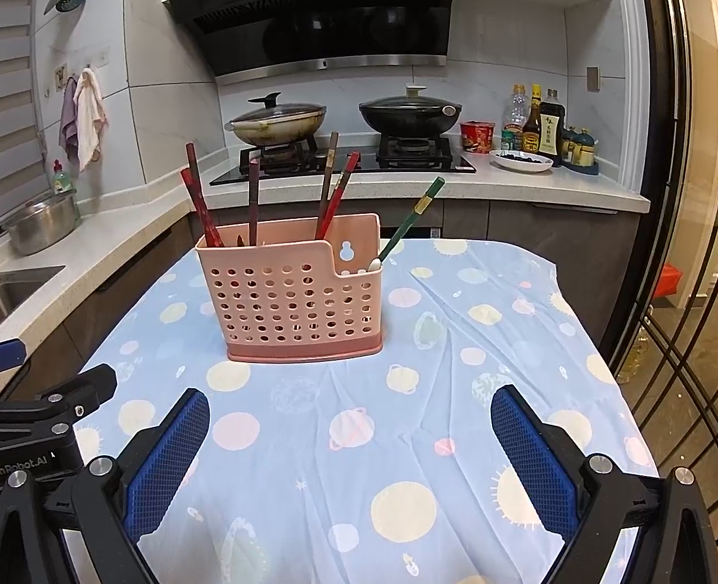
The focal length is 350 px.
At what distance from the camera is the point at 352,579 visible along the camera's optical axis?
18.8 cm

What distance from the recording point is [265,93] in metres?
1.211

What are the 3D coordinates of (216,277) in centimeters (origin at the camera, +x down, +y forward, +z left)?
(-1.6, 33.7, 14.6)

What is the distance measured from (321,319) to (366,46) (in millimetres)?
1131

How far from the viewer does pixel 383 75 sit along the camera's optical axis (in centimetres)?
115.5

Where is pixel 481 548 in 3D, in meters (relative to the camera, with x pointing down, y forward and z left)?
(0.194, 0.200, -0.095)

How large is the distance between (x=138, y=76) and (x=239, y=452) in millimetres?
1028

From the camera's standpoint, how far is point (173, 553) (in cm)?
19.1

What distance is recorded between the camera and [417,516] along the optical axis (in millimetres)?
231

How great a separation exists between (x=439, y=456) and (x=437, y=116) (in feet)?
2.974

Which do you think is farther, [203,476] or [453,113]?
[453,113]

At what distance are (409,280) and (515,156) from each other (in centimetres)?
74.6

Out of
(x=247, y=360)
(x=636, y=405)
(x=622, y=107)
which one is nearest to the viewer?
(x=247, y=360)

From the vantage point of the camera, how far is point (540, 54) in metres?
1.027

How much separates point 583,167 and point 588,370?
927mm

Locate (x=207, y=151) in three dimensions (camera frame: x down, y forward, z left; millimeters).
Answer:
(-550, 1187, 587)

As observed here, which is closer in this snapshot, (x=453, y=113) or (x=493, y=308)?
(x=493, y=308)

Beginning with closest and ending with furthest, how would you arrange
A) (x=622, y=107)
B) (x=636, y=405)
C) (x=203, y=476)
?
(x=203, y=476) < (x=622, y=107) < (x=636, y=405)

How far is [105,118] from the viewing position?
28.51 inches

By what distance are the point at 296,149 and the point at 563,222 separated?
2.688 feet

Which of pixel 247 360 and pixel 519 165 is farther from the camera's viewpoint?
pixel 519 165

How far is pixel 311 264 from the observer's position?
12.97 inches

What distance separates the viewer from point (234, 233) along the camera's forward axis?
1.219 ft
